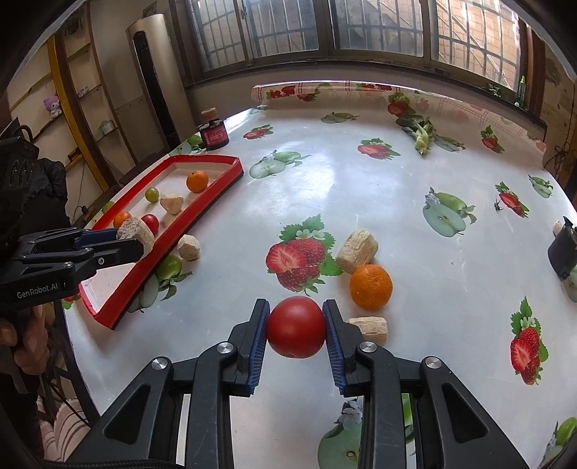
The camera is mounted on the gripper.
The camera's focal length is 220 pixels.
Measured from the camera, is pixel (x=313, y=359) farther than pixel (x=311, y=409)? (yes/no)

yes

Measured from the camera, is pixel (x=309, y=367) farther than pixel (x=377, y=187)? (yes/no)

no

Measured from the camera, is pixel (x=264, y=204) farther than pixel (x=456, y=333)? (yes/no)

yes

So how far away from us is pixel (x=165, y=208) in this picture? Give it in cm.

Pixel (x=165, y=208) has a depth from the camera of 27.4 cm.

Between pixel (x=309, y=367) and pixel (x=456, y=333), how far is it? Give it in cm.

The vector from pixel (x=456, y=333) to pixel (x=309, y=367) has a length of 12.7 cm.

